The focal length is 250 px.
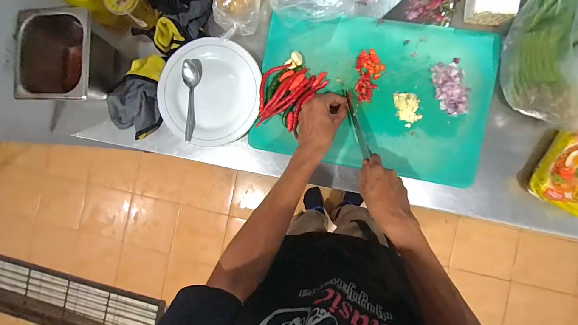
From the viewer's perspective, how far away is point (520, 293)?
4.160 feet

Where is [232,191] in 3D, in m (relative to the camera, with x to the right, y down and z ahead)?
(-0.325, 0.165, 1.437)

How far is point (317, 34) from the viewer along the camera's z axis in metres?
0.507

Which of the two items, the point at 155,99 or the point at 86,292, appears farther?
the point at 86,292

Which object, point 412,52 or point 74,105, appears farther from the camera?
point 74,105

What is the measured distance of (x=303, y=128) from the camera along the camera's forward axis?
0.446 meters

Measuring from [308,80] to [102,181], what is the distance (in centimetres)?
145.6

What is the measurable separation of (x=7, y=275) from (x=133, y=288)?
798 millimetres

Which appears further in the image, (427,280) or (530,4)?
(530,4)

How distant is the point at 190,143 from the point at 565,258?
1758 mm

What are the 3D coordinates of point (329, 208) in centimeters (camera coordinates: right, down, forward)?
(21.3, 24.1, 132.4)

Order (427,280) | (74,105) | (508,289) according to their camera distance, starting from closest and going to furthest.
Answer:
(427,280)
(74,105)
(508,289)

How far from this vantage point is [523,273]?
125.6 centimetres

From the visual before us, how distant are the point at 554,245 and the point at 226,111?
64.67 inches

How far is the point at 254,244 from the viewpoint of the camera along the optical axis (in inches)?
13.28

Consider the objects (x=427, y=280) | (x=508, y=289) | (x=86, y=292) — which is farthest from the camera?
(x=86, y=292)

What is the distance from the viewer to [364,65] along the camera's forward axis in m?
0.494

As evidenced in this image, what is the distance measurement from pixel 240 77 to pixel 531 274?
5.419 ft

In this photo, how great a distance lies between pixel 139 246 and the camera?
1503 millimetres

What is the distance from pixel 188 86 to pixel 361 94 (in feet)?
1.171

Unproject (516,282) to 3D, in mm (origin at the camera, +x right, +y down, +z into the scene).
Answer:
(1128, 594, 1265)

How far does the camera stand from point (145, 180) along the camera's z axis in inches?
57.07

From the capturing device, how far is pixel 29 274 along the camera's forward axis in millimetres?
1544
